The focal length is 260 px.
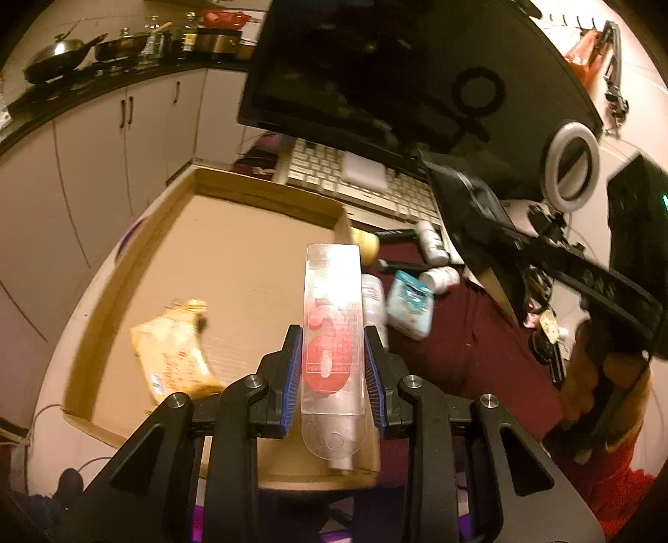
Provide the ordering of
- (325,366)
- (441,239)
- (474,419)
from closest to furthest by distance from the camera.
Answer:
1. (474,419)
2. (325,366)
3. (441,239)

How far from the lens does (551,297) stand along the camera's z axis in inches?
17.19

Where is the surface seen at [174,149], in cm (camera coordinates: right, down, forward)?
(-94.9, -74.6, 121.4)

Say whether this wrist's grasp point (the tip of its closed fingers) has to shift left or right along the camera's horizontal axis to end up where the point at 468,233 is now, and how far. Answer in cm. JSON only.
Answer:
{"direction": "right", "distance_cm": 9.2}

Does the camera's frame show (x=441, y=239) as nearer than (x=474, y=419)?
No

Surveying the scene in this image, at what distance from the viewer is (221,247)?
25.3 centimetres

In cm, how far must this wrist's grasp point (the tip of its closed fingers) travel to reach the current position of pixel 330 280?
3.1

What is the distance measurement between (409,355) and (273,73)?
0.45 metres

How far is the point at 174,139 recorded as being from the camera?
3.798 feet

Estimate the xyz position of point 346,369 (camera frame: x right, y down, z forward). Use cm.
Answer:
(0.7, 4.3, 11.1)

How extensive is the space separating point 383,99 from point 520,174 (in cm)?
37.5

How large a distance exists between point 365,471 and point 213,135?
6.182ft

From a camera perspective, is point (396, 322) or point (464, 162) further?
point (464, 162)

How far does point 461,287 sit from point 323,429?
35.5cm

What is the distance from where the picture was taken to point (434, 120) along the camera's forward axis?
0.38 meters

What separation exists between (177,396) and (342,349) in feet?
0.24

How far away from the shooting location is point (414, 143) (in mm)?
424

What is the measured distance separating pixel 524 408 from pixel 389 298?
271 mm

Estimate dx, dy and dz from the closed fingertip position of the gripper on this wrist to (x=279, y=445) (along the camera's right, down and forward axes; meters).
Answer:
(-0.036, 0.087, 0.019)

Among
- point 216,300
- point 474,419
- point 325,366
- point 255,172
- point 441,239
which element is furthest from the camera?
point 441,239

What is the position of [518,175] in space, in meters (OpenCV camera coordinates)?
(0.441, -0.230, 0.456)

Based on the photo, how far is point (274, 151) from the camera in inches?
17.36

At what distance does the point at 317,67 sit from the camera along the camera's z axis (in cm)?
31.1

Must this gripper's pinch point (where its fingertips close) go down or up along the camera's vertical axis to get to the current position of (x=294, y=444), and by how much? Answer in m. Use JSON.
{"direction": "down", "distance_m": 0.088}

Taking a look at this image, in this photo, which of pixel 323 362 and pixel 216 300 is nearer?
pixel 323 362

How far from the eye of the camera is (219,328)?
19.4 cm

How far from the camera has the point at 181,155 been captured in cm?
134.0
